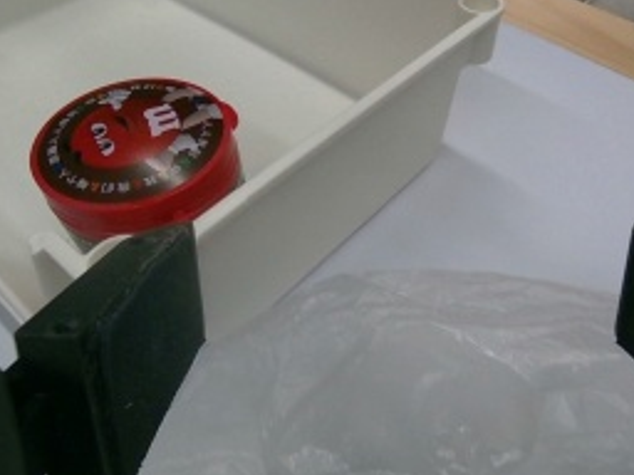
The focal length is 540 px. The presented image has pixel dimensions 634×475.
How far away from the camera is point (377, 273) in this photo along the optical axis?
0.23 meters

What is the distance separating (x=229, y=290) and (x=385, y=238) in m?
0.09

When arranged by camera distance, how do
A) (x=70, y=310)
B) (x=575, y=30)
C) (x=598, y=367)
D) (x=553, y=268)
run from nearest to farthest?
(x=70, y=310) → (x=598, y=367) → (x=553, y=268) → (x=575, y=30)

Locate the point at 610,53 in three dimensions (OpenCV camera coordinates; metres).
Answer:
(0.204, -0.129, 0.352)

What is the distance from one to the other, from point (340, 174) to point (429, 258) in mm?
66

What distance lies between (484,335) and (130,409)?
163 millimetres

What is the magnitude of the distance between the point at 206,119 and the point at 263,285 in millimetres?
64

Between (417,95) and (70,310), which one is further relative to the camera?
(417,95)

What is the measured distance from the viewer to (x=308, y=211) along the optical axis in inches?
7.67

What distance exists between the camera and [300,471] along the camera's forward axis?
0.608 ft

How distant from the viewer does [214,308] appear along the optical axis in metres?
0.19

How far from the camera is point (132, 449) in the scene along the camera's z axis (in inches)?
2.99

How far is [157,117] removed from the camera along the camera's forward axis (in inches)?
7.38

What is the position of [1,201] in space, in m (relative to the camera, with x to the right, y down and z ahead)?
(-0.150, -0.017, 0.277)

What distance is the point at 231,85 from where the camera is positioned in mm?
320

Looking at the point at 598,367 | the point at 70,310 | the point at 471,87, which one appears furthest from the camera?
the point at 471,87

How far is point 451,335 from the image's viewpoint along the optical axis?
21.1 cm

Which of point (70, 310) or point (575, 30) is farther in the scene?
point (575, 30)

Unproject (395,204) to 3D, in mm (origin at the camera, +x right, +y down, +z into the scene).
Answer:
(38, -16, 257)

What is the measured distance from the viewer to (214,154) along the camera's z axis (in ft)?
0.58

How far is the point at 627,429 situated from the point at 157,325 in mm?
173

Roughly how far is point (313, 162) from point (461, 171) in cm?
11.6

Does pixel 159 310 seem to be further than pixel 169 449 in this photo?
No
